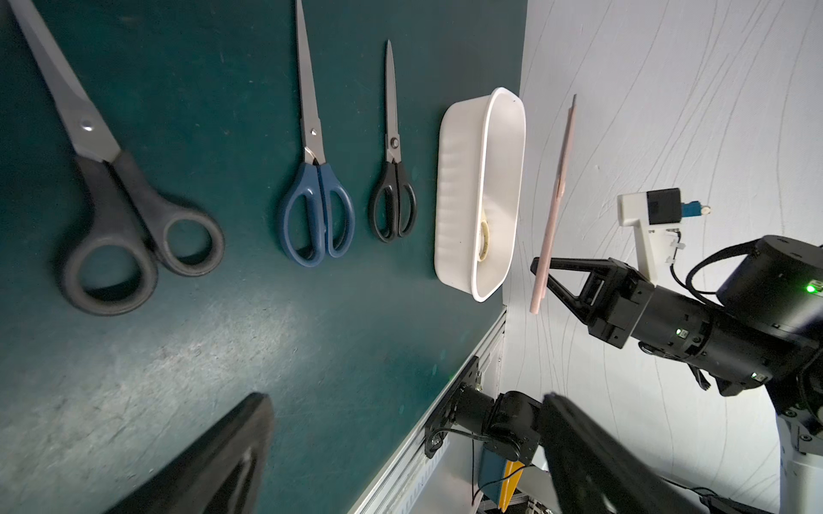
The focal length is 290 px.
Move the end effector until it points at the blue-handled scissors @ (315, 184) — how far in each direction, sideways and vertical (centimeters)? left 6.5 cm, up 3.3 cm
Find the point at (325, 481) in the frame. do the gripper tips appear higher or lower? higher
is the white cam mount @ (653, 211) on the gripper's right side yep
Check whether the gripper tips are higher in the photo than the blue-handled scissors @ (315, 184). nope
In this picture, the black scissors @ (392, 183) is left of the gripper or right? left
